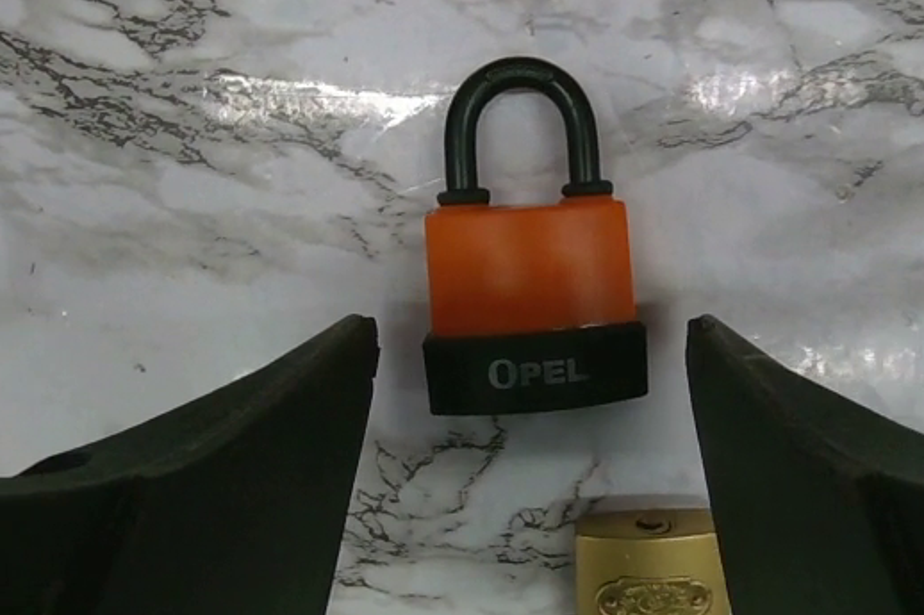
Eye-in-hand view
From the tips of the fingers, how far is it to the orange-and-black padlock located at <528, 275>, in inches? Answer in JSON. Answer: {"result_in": 0.5}
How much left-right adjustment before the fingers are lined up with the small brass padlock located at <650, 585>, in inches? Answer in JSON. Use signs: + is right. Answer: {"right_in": 1.1}
